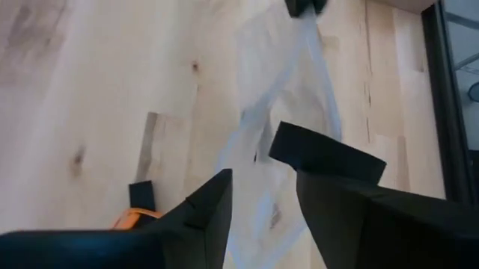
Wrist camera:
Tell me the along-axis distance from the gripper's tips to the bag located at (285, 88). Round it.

18 centimetres

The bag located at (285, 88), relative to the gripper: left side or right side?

Right

